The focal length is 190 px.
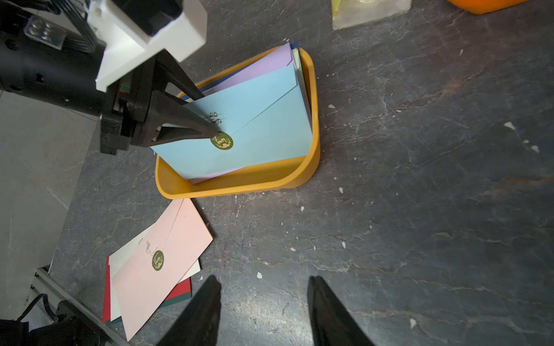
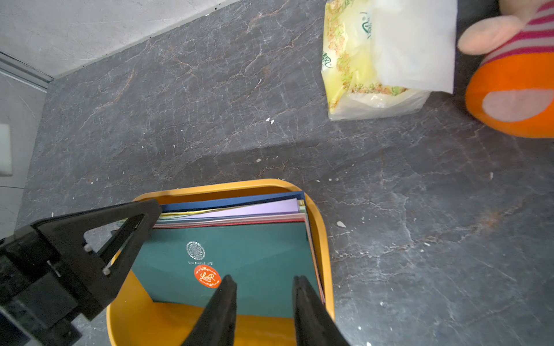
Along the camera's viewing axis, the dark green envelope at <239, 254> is 16.8 centimetres out.
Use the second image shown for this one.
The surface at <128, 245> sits 16.4 centimetres from the camera.
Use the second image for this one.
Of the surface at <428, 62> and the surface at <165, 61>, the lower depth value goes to the surface at <428, 62>.
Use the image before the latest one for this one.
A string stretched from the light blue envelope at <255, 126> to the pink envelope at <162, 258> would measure 27.2 centimetres.
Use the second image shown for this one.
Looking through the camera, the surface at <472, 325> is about 15.9 centimetres away.
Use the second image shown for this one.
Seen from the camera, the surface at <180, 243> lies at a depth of 18.2 centimetres.
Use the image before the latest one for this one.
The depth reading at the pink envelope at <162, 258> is 33.0 centimetres.
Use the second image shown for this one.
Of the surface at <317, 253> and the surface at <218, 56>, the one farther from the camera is the surface at <218, 56>.
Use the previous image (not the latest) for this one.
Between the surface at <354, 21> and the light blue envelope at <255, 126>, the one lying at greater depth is the surface at <354, 21>.
